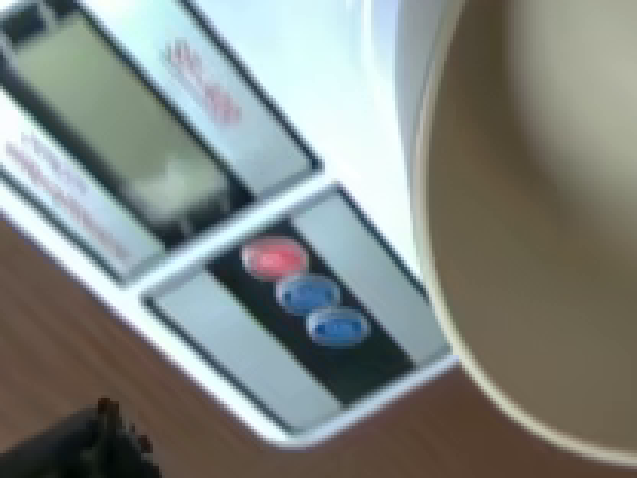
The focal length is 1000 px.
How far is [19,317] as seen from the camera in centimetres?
27.1

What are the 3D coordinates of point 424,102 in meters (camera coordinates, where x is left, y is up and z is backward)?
(-0.015, 0.019, -0.141)

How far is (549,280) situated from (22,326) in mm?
134

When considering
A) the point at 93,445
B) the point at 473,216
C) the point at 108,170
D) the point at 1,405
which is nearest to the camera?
the point at 93,445

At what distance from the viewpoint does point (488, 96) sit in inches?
8.48

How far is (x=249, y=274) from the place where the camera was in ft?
0.845

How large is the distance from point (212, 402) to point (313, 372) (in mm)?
35

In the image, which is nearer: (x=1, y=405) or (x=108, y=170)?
(x=108, y=170)

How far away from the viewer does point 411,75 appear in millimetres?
153

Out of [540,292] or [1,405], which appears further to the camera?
[1,405]

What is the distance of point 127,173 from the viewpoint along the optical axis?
23.6cm

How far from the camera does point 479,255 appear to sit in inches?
7.46

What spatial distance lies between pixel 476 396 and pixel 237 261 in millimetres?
109

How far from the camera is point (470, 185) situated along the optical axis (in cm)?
20.0

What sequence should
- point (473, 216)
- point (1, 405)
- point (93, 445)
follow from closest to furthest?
point (93, 445) → point (473, 216) → point (1, 405)

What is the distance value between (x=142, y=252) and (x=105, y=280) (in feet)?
0.037

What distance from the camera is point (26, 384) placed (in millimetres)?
282

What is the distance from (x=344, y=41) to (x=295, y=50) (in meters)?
0.011

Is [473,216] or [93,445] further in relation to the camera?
[473,216]

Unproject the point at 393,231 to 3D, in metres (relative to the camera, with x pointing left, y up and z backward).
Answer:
(-0.020, 0.002, -0.256)

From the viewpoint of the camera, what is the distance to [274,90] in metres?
0.227

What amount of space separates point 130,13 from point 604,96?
0.106 m

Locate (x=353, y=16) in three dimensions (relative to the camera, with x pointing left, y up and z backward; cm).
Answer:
(-0.8, 4.8, -21.9)
